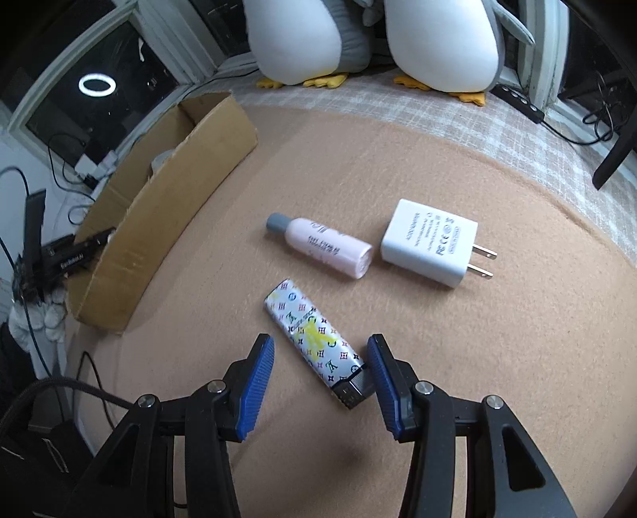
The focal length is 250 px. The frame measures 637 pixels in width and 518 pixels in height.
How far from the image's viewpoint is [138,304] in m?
0.200

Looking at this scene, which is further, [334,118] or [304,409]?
[334,118]

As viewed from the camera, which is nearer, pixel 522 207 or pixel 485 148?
pixel 522 207

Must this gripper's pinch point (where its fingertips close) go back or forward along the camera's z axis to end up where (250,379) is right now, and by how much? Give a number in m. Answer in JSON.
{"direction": "back", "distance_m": 0.046}

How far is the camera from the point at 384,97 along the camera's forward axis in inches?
8.00

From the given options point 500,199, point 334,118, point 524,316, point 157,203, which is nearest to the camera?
point 524,316

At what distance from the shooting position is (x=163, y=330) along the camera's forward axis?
0.581 ft

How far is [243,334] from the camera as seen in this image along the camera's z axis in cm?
15.4

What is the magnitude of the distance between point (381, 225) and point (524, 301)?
0.342 feet

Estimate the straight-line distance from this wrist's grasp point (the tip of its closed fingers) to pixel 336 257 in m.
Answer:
0.048

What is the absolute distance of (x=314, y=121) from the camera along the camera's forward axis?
212mm

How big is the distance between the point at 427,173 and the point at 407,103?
10.7 centimetres

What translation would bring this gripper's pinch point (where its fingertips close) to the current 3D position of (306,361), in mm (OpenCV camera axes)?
(-9, 12, 7)

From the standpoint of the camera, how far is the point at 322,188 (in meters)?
0.176

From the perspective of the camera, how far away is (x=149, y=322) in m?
0.187

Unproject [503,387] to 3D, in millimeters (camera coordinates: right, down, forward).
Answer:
(101, 61, 97)

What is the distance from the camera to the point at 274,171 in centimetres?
19.9

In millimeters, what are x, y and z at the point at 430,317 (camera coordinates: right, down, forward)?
(61, 22, 124)

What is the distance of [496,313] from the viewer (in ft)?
0.366

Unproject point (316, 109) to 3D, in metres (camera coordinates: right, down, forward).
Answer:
(-0.004, -0.181, 0.222)

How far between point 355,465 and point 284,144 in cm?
26.0

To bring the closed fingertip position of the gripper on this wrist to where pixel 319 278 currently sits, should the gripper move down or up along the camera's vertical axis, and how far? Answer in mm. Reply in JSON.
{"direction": "up", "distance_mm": 35}

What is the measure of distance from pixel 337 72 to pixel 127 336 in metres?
0.389

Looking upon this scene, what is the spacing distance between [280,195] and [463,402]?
180 mm

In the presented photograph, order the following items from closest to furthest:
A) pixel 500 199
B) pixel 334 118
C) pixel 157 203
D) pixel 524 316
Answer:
pixel 524 316 → pixel 500 199 → pixel 157 203 → pixel 334 118

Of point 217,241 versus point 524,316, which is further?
point 217,241
